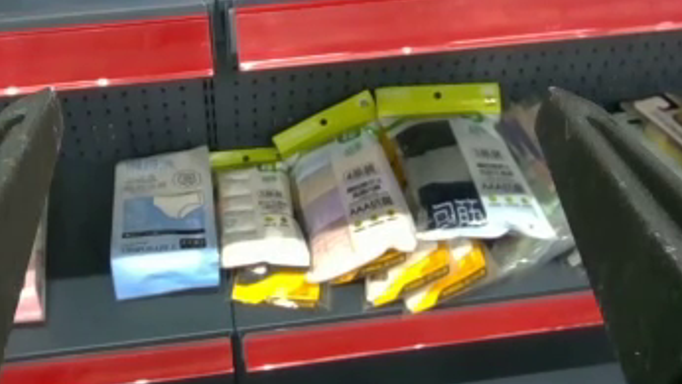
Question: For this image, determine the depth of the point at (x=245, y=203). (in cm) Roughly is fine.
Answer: roughly 78 centimeters

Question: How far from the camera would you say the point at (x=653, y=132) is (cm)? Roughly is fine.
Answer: roughly 91 centimeters

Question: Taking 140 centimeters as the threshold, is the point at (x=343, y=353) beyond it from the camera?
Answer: no

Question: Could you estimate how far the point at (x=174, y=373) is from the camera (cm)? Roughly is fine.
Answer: roughly 71 centimeters

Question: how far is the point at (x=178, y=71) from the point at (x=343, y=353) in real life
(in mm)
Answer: roughly 444 millimeters

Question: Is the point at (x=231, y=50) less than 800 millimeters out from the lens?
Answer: yes

